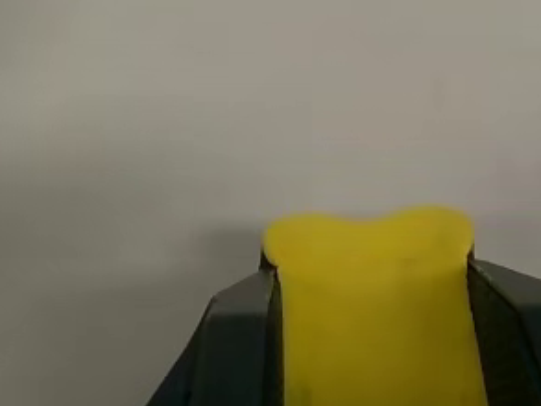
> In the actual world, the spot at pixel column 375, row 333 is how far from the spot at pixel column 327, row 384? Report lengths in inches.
about 0.4 in
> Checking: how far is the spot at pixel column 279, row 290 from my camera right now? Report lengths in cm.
about 9.5 cm
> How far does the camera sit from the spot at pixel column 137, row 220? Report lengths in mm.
about 132 mm
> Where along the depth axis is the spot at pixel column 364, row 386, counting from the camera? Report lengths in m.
about 0.087 m
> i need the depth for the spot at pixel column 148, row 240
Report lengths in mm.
about 130 mm
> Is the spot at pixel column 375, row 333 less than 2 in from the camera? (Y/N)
N
